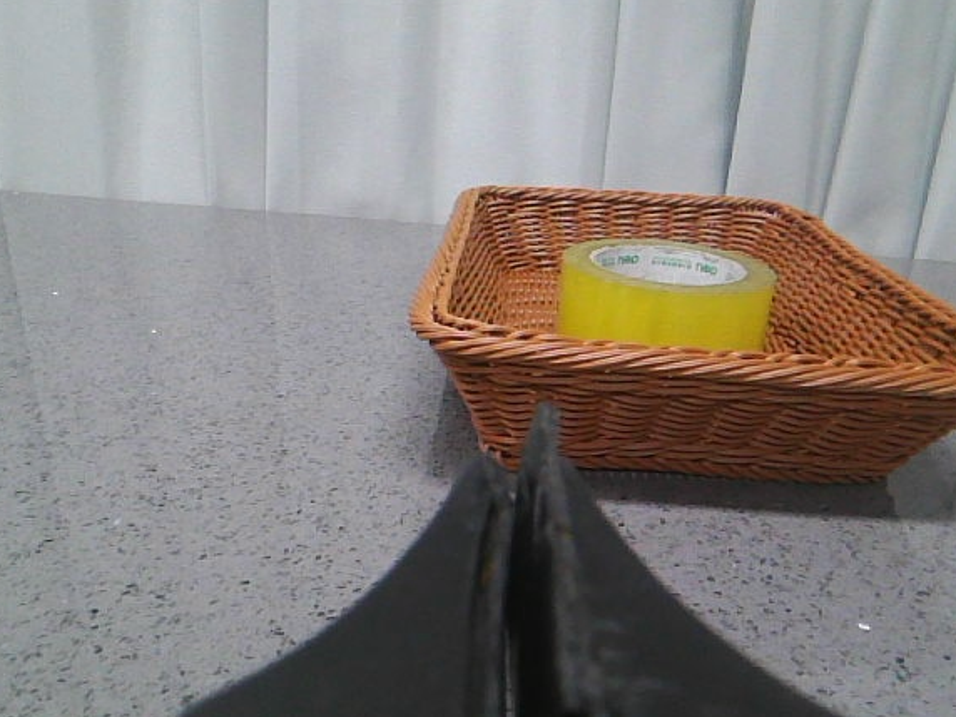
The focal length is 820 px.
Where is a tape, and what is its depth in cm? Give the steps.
Position in the image: (667, 293)
Edges: (560, 282), (771, 306)
Size in pixels = sqrt((771 - 560)^2 + (306 - 282)^2) = 212 px
True size: about 10.5 cm
Depth = focal length * true size / size in pixels = 820 * 10.5 / 212 = 40.6 cm
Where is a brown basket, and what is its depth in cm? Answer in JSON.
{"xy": [709, 406], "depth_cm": 31.2}
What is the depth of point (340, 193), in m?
0.777
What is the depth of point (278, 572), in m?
0.269
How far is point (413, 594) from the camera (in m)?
0.080
